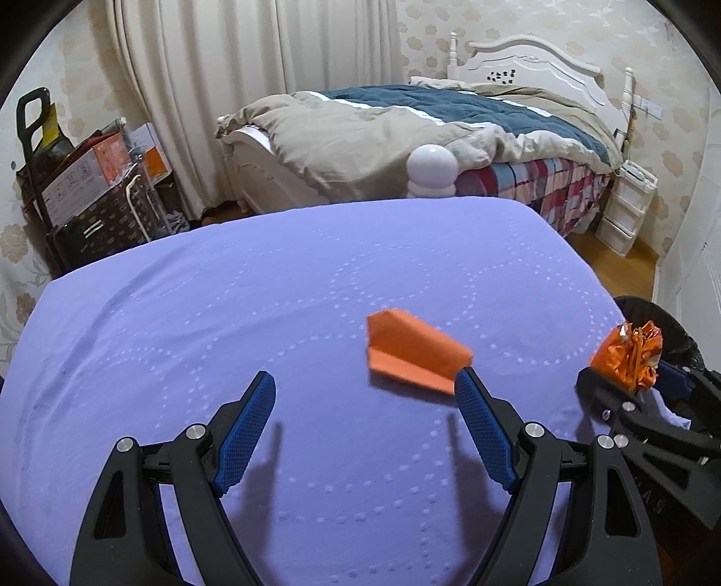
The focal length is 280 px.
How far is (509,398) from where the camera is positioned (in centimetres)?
12.4

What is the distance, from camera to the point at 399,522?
0.295ft

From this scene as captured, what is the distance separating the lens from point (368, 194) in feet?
1.12

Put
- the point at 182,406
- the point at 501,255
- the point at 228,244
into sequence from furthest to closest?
the point at 228,244 > the point at 501,255 > the point at 182,406

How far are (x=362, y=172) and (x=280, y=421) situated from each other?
317 mm

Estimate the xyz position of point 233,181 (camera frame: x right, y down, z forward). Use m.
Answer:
(-0.817, -0.758, 1.473)

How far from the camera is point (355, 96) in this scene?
80.6 centimetres

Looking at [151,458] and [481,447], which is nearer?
[151,458]

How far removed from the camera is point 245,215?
61.45 inches

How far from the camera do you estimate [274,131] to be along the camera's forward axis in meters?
0.53

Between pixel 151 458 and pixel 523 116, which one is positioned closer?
pixel 151 458

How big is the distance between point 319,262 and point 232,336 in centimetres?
8.6

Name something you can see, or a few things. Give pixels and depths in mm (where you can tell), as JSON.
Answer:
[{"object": "cart", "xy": [90, 180]}, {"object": "held wrapper", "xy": [631, 356]}, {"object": "folded orange paper", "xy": [415, 356], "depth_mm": 135}]

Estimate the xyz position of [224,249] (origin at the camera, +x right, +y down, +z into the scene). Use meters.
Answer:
(-0.131, -0.050, 0.233)

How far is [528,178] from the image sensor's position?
473mm

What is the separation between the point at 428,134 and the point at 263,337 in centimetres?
34.1

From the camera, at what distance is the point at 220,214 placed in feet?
5.36

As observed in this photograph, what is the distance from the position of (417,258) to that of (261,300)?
11.9cm
